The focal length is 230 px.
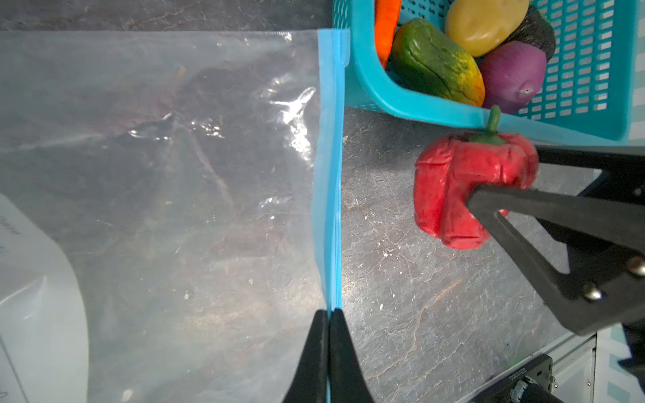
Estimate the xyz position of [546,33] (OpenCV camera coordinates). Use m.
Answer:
(0.257, -0.177, 0.263)

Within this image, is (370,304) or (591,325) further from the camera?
(370,304)

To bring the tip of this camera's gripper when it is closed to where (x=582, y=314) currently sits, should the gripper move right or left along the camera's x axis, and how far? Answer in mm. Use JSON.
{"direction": "right", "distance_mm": 122}

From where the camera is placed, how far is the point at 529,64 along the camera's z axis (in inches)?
9.33

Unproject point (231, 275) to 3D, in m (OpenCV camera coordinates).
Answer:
(-0.079, 0.063, 0.187)

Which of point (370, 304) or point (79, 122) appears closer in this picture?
point (79, 122)

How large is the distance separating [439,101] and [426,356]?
29.3 cm

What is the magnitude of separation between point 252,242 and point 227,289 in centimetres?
4.0

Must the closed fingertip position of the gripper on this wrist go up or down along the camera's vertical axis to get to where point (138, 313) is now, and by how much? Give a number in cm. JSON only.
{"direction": "down", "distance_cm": 3.0}

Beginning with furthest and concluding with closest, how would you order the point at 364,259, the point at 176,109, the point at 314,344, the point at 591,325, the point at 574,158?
the point at 364,259 → the point at 176,109 → the point at 574,158 → the point at 591,325 → the point at 314,344

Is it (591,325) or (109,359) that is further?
(109,359)

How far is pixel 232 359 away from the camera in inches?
7.49

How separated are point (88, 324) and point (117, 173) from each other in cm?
9.7

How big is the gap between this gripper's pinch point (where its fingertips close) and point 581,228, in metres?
0.120

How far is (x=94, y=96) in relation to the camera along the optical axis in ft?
0.483

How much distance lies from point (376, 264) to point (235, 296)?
5.63 inches

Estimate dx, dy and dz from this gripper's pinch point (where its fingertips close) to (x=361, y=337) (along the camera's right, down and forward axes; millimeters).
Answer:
(38, 93, 149)

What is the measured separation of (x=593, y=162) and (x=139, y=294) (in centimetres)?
30.6

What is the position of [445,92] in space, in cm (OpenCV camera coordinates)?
(11.4, -9.2, 21.8)

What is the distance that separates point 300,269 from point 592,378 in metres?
0.735

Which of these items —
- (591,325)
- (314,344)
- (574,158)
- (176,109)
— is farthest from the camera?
(176,109)

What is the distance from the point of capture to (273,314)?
20.3 cm

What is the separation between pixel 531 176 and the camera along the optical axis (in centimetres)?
13.0

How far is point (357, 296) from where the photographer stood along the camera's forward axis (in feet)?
0.783

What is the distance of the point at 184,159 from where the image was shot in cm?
16.9

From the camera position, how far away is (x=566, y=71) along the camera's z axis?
10.74 inches

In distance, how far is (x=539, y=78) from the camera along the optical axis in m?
0.243
